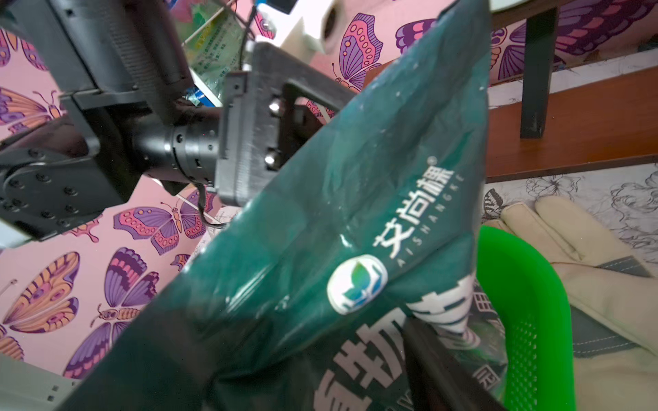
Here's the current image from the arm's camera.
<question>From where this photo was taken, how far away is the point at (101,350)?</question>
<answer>610 mm</answer>
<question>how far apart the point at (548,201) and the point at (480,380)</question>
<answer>312 mm</answer>
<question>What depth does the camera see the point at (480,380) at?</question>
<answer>92 mm</answer>
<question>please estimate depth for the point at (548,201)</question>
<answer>296 mm</answer>
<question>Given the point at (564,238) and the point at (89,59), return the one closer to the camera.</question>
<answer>the point at (89,59)</answer>
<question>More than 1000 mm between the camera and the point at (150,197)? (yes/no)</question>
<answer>no</answer>
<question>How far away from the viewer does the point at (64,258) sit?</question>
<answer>555 mm</answer>
